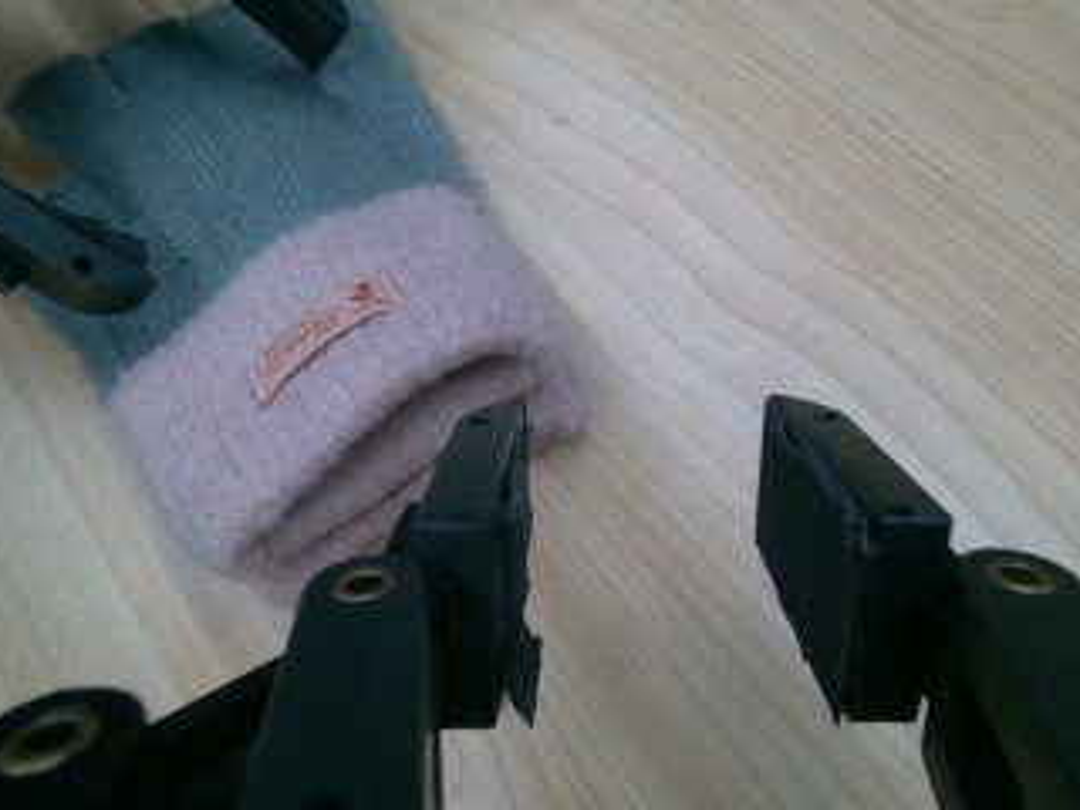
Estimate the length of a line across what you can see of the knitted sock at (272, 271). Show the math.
Real span ≈ 9.9 cm
Edge pixels: (97, 373), (456, 165)
Span in the image = sqrt((456 - 97)^2 + (373 - 165)^2) = 415 px
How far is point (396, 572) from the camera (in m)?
0.070
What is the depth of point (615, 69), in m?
0.207
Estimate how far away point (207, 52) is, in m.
0.204
